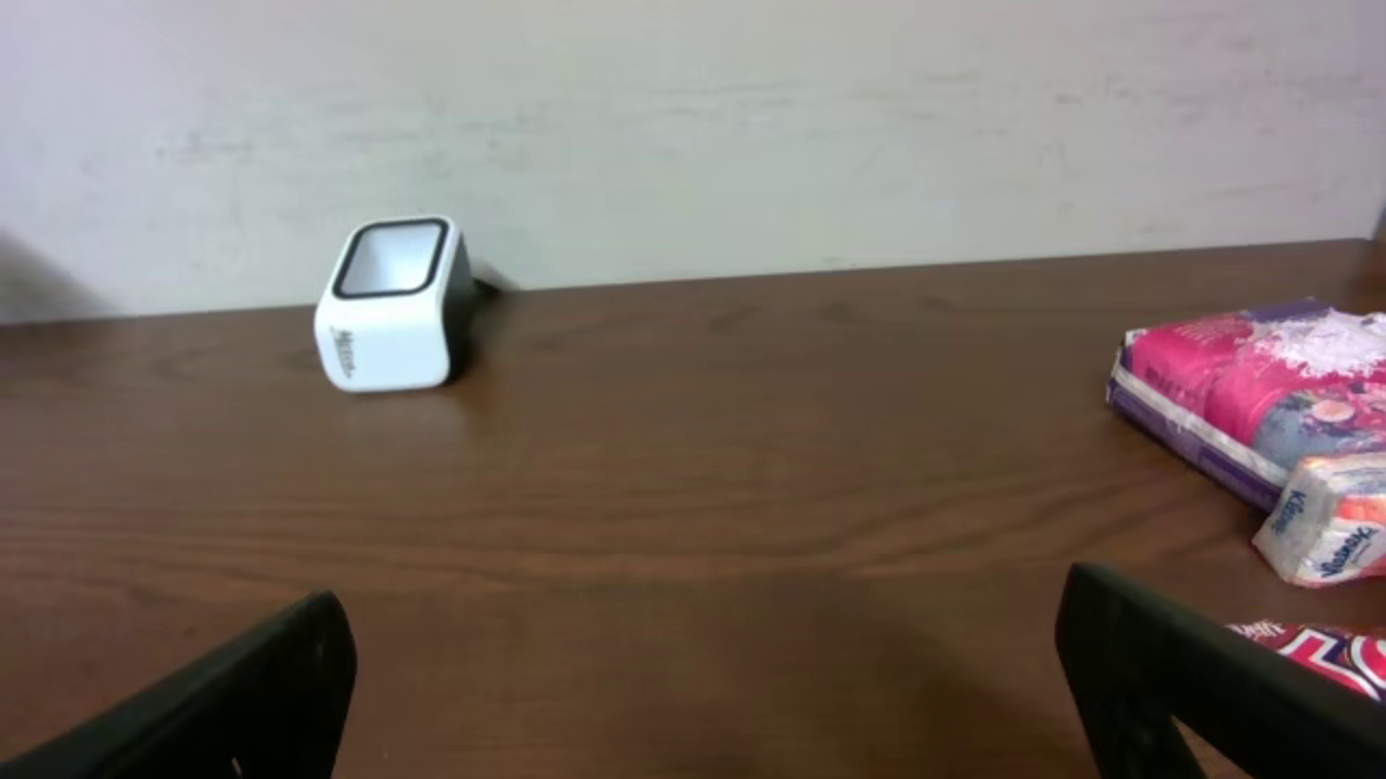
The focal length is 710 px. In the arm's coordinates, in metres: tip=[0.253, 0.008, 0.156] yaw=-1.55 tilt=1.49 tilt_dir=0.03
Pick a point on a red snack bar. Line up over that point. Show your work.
Red snack bar: pixel (1345, 656)
Going straight down, the gripper lands: below the image
Offset right in the image ≈ 0.216 m
Offset up in the image ≈ 0.099 m
Image right, in the arm's axes = (cos(yaw), sin(yaw)) = (cos(-1.55), sin(-1.55)) = (0.021, -1.000)
Image up, in the arm's axes = (-sin(yaw), cos(yaw)) = (1.000, 0.021)
Move = offset right × image right + offset up × image up = 0.216 × (0.021, -1.000) + 0.099 × (1.000, 0.021) = (0.104, -0.214) m
Goal = tip + move = (0.253, 0.008) + (0.104, -0.214) = (0.357, -0.206) m
Length of the move = √(0.104² + (-0.214)²) = 0.238 m
Lined up before moving (within 0.02 m)? 0.238 ≥ 0.02, so no
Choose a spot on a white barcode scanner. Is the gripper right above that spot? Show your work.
White barcode scanner: pixel (393, 314)
Going straight down, the gripper lands: below the image
Offset right in the image ≈ -0.202 m
Offset up in the image ≈ 0.355 m
Image right, in the arm's axes = (cos(yaw), sin(yaw)) = (cos(-1.55), sin(-1.55)) = (0.021, -1.000)
Image up, in the arm's axes = (-sin(yaw), cos(yaw)) = (1.000, 0.021)
Move = offset right × image right + offset up × image up = -0.202 × (0.021, -1.000) + 0.355 × (1.000, 0.021) = (0.351, 0.209) m
Goal = tip + move = (0.253, 0.008) + (0.351, 0.209) = (0.604, 0.217) m
Length of the move = √(0.351² + 0.209²) = 0.409 m
Lined up (within 0.02 m)? 0.409 ≥ 0.02, so no
